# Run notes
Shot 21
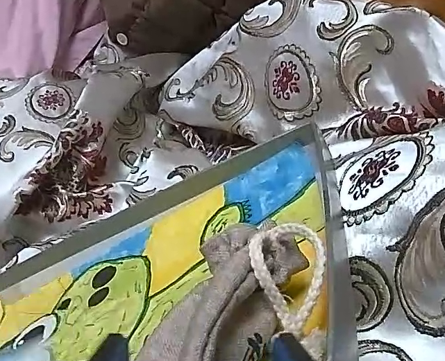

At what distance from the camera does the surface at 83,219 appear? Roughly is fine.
Close to 599 mm.
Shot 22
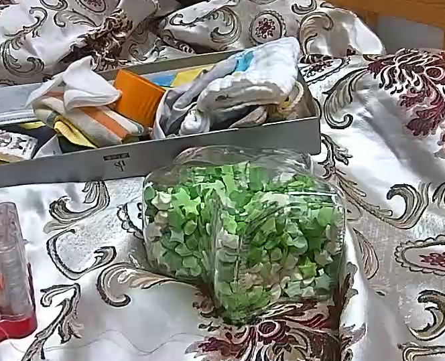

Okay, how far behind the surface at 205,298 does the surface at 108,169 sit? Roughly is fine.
by 132 mm
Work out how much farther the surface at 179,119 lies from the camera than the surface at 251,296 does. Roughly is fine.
My estimate is 161 mm.
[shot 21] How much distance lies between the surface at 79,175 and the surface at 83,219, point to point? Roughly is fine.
Close to 81 mm.
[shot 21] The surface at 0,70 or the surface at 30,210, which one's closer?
The surface at 30,210 is in front.
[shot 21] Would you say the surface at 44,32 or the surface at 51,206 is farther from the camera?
That's the surface at 44,32.
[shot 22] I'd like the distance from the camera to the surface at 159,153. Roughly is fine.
It's 433 mm away.
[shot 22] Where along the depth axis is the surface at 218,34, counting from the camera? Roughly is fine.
809 mm, roughly.
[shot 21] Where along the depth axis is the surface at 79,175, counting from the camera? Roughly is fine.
658 mm or so.
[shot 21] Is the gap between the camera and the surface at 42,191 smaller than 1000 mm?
yep
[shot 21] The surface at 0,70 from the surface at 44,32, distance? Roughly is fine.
117 mm
